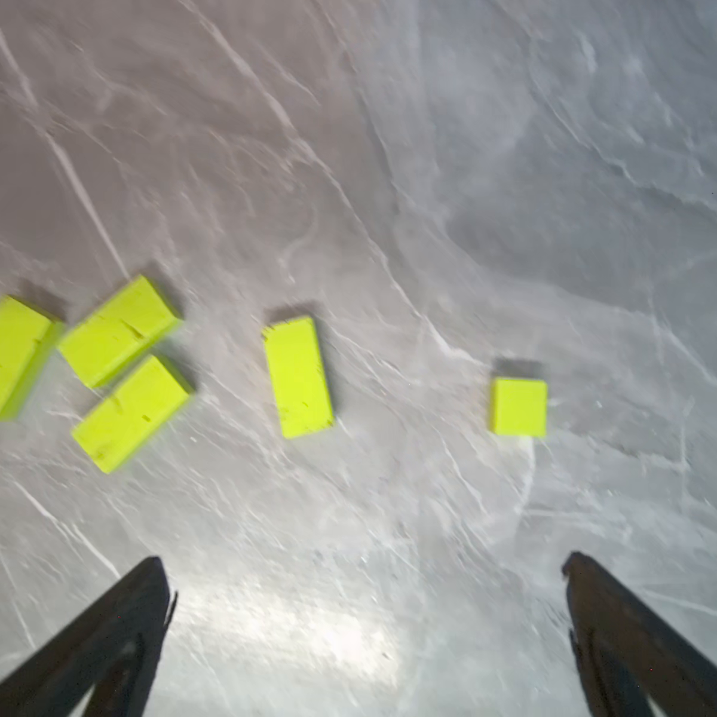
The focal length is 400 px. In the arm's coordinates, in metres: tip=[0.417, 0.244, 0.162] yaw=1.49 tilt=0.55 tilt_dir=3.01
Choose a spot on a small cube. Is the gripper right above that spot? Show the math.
Small cube: pixel (518, 407)
Spot straight below the gripper: (362, 464)
Error right in the picture ≈ 0.090 m
Error up in the picture ≈ 0.033 m
Picture right, in the arm's axes = (cos(yaw), sin(yaw)) = (cos(1.49), sin(1.49)) = (0.081, 0.997)
Picture up, in the arm's axes = (-sin(yaw), cos(yaw)) = (-0.997, 0.081)
Move = error right · picture right + error up · picture up = 0.090 · (0.081, 0.997) + 0.033 · (-0.997, 0.081) = (-0.026, 0.092) m
Target = tip + move = (0.417, 0.244) + (-0.026, 0.092) = (0.391, 0.336) m
Length of the move = √((-0.026)² + 0.092²) = 0.096 m
Lined up (within 0.02 m)? 0.096 ≥ 0.02, so no
